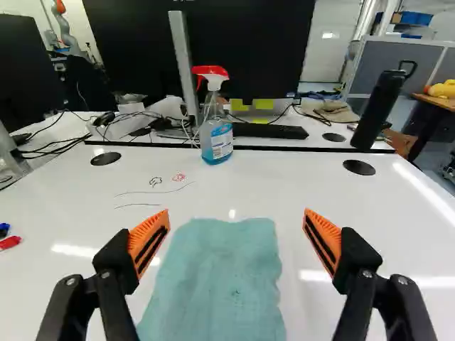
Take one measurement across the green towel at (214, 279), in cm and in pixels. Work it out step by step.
Real size ≈ 17.9 cm
Endpoints: (156, 279), (276, 279)
Size in pixels = 276 - 156 = 120 px
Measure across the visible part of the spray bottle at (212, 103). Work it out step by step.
Real size ≈ 26.1 cm
Endpoints: (209, 65), (219, 162)
Size in pixels = √((219 - 209)² + (162 - 65)²) = 98 px
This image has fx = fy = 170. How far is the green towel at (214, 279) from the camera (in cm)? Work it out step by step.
Distance from the camera = focal length × real size / size in pixels = 170 × 17.9 / 120 = 25.4 cm
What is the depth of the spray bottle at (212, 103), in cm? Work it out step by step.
Distance from the camera = focal length × real size / size in pixels = 170 × 26.1 / 98 = 45.3 cm
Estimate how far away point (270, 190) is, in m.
0.445
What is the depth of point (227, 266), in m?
0.264
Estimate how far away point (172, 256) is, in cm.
27.6
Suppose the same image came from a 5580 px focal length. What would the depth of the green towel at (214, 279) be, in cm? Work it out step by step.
Distance from the camera = focal length × real size / size in pixels = 5580 × 17.9 / 120 = 832.3 cm
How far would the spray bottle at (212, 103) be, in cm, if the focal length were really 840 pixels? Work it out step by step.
Distance from the camera = focal length × real size / size in pixels = 840 × 26.1 / 98 = 223.7 cm
